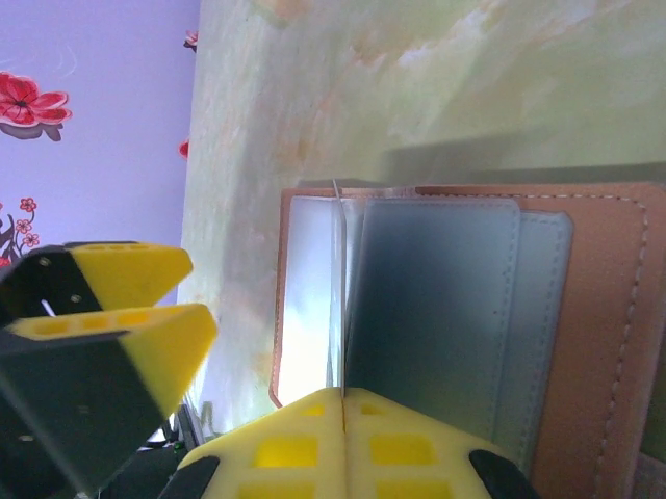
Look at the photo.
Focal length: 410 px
Q: what is distance of the surface at (x=452, y=133) to the camera
Answer in m. Format: JSON
A: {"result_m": 0.106}
Q: Say how far the surface at (x=586, y=449) is from the surface at (x=546, y=400). Answer in m. Format: JSON
A: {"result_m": 0.009}
Q: What's the z-distance of the surface at (x=484, y=324) from the camera, in m? Format: JSON
A: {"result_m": 0.085}
Q: How much distance lies between the surface at (x=484, y=324) and the surface at (x=452, y=133), point to point, in m? Format: JSON
A: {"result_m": 0.051}
Q: Which of the surface at (x=232, y=69) or the surface at (x=586, y=449) is the shorter distance from the camera? Format: JSON
A: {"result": "surface at (x=586, y=449)"}
Q: What's farther from the viewpoint: the surface at (x=305, y=342) or the surface at (x=647, y=94)? Format: JSON
A: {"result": "surface at (x=305, y=342)"}
